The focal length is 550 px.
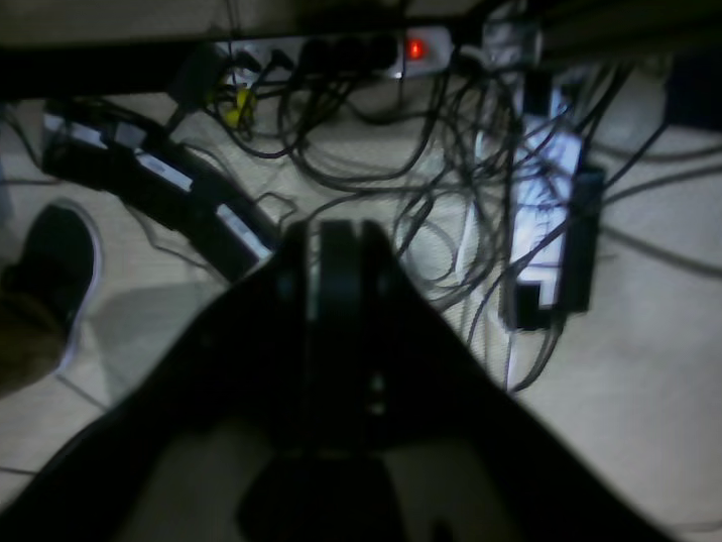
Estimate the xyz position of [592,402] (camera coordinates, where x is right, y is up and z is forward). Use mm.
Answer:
(200, -114, 482)

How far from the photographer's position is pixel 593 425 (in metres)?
0.489

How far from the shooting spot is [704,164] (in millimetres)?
410

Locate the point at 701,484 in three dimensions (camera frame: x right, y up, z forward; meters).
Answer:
(0.302, -0.191, 0.494)

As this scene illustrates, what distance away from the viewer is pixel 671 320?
1.481 feet

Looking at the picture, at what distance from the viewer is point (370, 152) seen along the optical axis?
0.401 metres

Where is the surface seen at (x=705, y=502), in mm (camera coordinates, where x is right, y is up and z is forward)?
(309, -208, 498)

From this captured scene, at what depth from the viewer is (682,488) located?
0.496 metres

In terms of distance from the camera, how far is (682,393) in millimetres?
470

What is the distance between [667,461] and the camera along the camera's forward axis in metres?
0.491

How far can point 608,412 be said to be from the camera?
1.584ft

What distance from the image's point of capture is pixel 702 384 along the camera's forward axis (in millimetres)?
465
